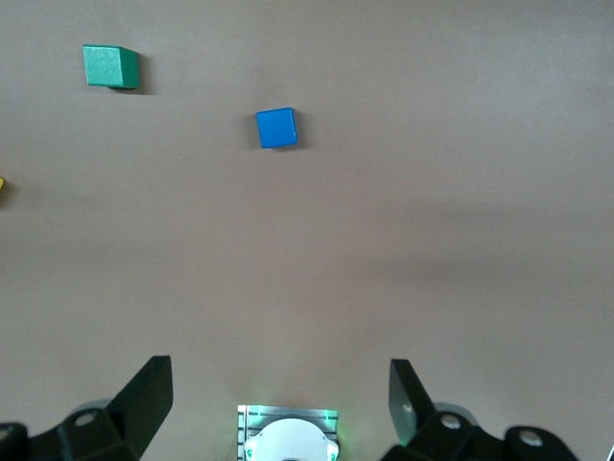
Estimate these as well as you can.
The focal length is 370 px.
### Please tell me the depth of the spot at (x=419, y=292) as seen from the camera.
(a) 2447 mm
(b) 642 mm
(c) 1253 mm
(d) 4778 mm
b

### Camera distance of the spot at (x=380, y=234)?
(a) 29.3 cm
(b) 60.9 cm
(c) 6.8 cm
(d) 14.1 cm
b

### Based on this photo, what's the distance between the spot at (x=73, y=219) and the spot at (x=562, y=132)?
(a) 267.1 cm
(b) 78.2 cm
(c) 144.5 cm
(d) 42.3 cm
b

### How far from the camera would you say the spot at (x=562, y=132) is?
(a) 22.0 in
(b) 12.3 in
a

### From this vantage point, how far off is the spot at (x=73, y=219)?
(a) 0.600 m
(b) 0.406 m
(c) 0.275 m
a

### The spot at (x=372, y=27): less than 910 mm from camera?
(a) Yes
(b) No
a

